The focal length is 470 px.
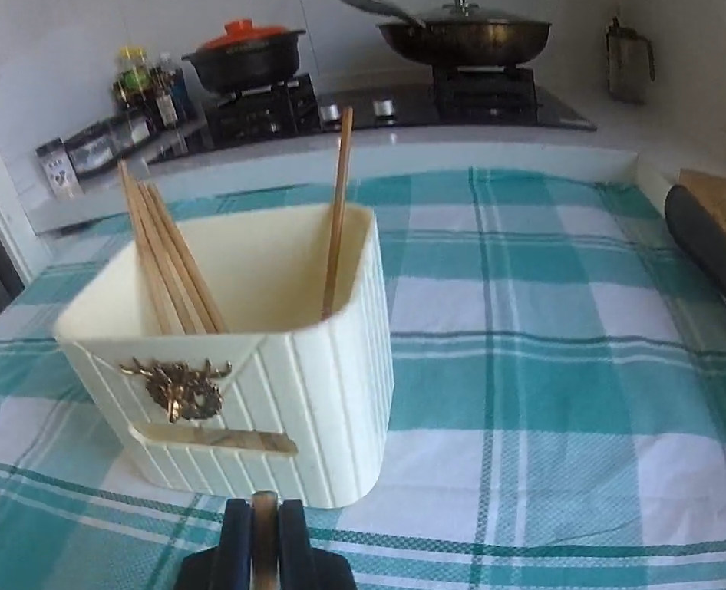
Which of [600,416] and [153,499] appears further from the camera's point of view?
[600,416]

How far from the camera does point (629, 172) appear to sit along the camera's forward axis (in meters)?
0.560

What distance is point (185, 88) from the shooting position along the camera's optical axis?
1104 mm

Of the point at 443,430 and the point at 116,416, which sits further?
the point at 443,430

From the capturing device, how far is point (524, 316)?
0.367 metres

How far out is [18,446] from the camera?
0.299 meters

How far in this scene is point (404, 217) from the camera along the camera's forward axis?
1.765 ft

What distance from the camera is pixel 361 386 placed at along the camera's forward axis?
0.210 metres

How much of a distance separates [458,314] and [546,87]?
2.877 ft

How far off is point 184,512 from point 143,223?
0.621 ft

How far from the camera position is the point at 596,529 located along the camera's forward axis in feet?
0.691

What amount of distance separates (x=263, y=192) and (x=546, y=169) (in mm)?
396

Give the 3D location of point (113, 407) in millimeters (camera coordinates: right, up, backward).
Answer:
(-131, -57, -219)

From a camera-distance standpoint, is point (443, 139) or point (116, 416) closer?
point (116, 416)

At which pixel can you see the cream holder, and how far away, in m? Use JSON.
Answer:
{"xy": [269, 425], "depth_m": 0.204}

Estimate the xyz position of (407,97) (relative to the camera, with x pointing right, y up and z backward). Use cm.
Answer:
(10.4, 39.4, -88.5)

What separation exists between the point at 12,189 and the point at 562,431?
3.042ft

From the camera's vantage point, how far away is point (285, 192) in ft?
2.139
